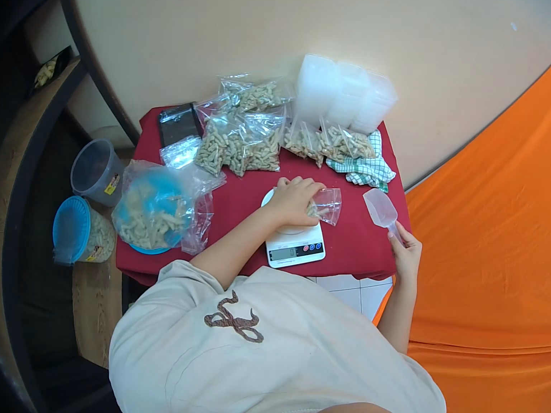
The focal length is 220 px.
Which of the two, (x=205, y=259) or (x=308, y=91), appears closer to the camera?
(x=205, y=259)

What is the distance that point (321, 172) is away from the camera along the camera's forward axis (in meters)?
0.575

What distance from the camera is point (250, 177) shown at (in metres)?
0.548

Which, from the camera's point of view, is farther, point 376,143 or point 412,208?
point 412,208

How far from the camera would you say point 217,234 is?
505 mm

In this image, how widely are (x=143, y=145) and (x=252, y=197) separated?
38.0 cm

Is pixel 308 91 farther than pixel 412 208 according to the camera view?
No

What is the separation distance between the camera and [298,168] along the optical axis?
573mm

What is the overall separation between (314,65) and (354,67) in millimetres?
113

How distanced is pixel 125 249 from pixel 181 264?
0.812 feet

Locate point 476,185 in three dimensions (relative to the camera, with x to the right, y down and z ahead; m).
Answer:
(0.874, -0.092, 0.659)

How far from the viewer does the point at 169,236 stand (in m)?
0.449

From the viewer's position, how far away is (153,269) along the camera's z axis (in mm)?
448

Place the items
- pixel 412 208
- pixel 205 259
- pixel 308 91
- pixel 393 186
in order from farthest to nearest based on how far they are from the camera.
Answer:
pixel 412 208
pixel 393 186
pixel 308 91
pixel 205 259

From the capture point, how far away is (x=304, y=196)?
1.407 ft

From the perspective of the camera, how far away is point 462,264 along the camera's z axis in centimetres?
72.7

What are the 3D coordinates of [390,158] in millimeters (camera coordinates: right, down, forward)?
(369, -158, 629)

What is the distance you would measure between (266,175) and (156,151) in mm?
331

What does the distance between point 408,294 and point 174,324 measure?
41.3 centimetres

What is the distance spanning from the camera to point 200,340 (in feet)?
0.526

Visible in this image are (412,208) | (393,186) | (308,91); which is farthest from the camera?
(412,208)

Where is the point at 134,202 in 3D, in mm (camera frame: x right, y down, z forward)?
(-357, -11, 471)

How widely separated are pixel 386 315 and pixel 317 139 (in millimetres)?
458
